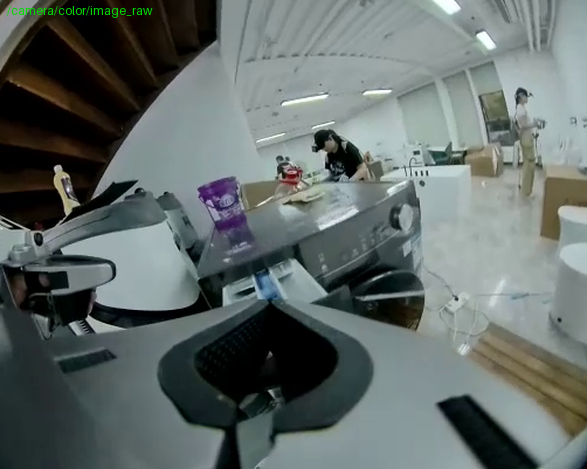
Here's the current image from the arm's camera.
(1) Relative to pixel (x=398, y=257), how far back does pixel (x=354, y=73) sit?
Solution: About 2437 mm further away.
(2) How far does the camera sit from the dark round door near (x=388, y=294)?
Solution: Looks like 409 mm.
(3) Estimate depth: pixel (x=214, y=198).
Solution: Close to 600 mm.
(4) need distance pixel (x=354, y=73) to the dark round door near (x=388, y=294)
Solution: It comes to 4505 mm.
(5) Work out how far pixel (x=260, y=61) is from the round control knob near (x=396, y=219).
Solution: It comes to 2881 mm.
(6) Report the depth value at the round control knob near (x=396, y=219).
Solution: I'd say 419 mm.
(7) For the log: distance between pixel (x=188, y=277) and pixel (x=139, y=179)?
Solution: It comes to 1368 mm.
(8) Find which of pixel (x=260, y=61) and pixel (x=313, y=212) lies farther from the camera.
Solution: Pixel (x=260, y=61) is further away.
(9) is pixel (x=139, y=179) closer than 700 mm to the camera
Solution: nope
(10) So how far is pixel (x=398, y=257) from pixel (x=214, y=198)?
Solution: It's about 620 mm.
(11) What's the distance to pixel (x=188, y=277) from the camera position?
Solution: I'd say 542 mm.
